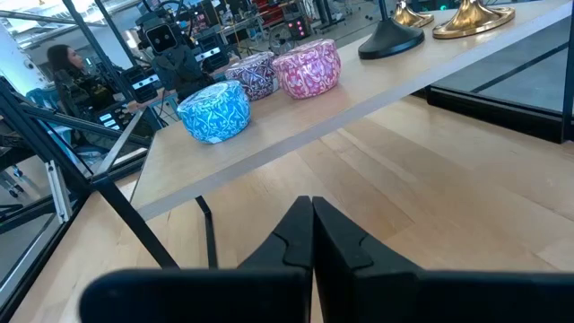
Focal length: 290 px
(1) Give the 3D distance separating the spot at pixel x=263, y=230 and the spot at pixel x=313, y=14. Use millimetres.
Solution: 6406 millimetres
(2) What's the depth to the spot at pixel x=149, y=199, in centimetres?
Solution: 21.1 centimetres
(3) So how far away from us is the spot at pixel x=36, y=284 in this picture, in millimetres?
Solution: 451 millimetres
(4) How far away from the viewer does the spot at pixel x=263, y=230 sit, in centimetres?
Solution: 37.0 centimetres
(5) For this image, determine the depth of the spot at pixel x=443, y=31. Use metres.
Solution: 0.278 metres
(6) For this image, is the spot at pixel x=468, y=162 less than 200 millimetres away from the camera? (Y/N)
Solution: N
